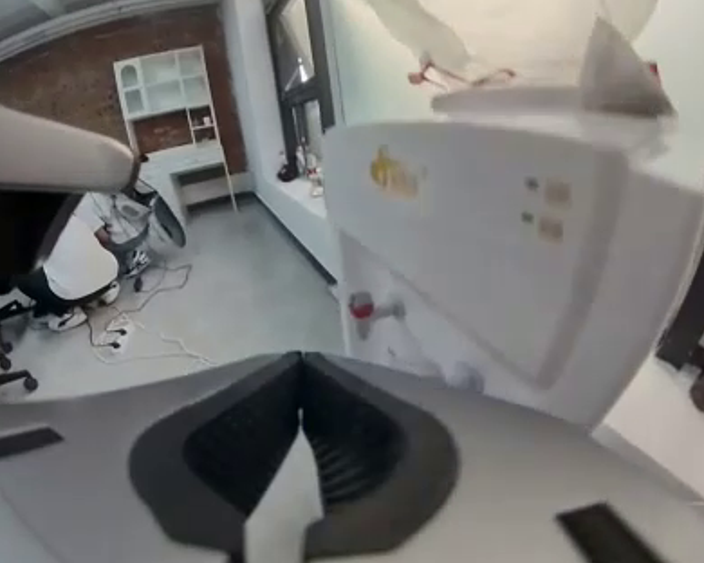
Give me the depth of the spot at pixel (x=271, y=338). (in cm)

124.4 centimetres

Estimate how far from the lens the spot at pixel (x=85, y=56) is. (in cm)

144.6 centimetres

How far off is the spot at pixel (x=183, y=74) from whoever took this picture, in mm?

1991 millimetres

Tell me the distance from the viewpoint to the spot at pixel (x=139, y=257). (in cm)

164.9 centimetres

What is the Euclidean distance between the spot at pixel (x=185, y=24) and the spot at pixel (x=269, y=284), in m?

3.069 metres

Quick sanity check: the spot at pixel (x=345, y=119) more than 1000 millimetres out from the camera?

Yes

